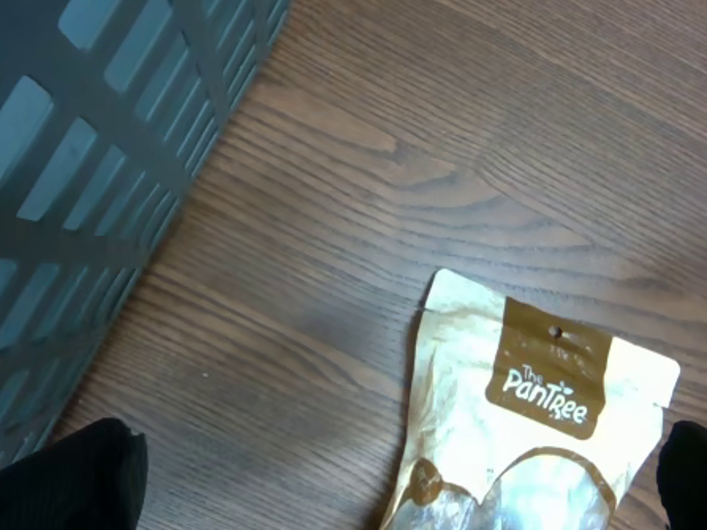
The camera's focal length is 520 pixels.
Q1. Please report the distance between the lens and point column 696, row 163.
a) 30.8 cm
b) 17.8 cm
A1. a) 30.8 cm

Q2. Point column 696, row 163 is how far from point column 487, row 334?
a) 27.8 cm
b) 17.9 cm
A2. b) 17.9 cm

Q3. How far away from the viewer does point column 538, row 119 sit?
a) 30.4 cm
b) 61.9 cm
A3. a) 30.4 cm

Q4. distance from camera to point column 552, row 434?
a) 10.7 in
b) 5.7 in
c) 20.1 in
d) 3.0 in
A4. a) 10.7 in

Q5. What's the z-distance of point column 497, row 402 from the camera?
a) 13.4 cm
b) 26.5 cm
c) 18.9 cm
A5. b) 26.5 cm

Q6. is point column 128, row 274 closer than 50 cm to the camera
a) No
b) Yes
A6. b) Yes

